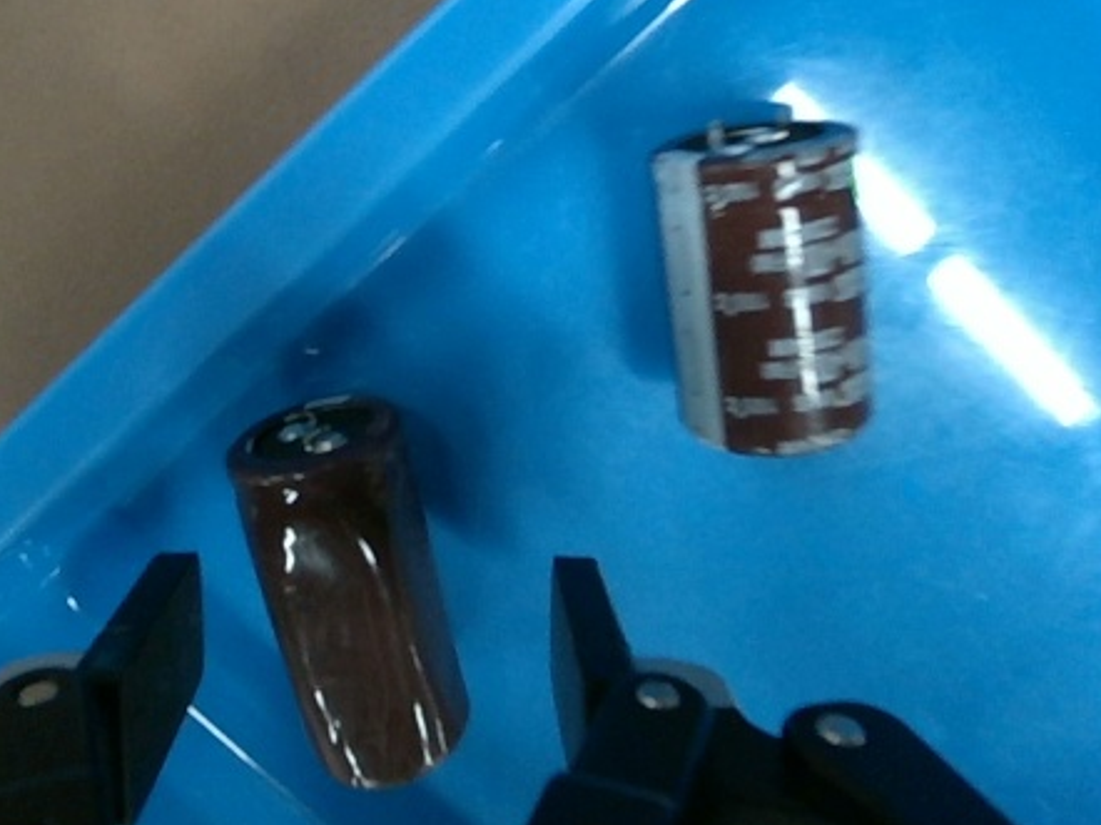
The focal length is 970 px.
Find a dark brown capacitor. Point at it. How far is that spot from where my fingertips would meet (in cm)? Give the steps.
Where the fingertips would meet: at (373, 634), depth ≈ 16.4 cm
Dark brown capacitor: at (335, 522), depth ≈ 14.8 cm
Forward = object depth - fingertip depth = 14.8 - 16.4 = -1.6 cm
Right of the fingertips ≈ -0.5 cm
Down from the fingertips ≈ -2.3 cm
Total distance = sqrt(forward^2 + right^2 + down^2) = sqrt((-1.6)^2 + (-0.5)^2 + (-2.3)^2) = 2.8 cm
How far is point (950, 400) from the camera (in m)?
0.169
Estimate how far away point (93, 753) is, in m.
0.098
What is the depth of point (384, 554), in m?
0.152
